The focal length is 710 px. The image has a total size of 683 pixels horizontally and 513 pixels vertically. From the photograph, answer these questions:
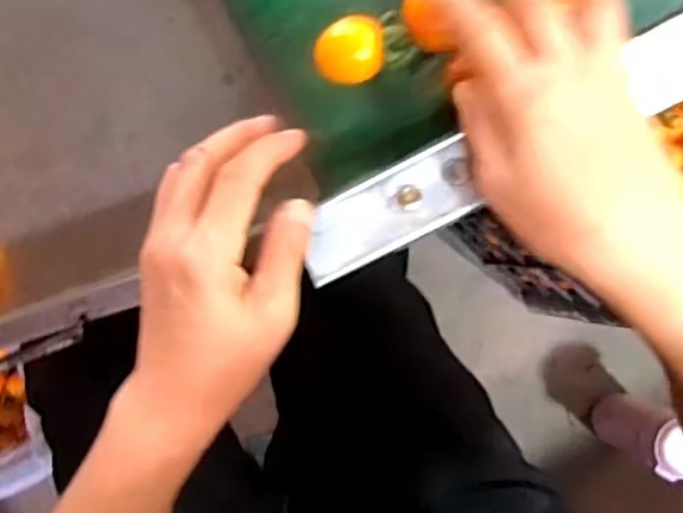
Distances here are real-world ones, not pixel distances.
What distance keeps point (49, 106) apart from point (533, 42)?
0.306 m

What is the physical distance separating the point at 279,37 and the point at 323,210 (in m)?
0.099

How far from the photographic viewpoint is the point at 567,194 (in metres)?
0.309

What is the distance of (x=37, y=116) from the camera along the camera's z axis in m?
0.459

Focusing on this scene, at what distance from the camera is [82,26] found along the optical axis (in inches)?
17.32

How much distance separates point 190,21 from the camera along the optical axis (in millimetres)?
425

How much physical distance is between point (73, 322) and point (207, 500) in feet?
0.553

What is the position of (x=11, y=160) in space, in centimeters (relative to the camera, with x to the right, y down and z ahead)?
(-22.9, -6.4, 47.2)

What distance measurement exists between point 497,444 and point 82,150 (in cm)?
36.0

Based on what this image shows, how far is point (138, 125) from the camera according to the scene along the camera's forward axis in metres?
0.444

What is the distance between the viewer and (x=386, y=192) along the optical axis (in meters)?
0.347

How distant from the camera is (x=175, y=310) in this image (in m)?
0.298

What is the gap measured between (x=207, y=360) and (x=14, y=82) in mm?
275

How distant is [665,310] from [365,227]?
0.439 ft

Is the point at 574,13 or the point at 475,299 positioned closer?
the point at 574,13

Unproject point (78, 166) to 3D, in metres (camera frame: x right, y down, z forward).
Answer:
(-0.176, -0.058, 0.459)

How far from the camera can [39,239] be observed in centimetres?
48.1

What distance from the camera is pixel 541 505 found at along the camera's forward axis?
0.510 m

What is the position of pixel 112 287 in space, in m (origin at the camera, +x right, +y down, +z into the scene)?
(-0.128, 0.018, 0.378)
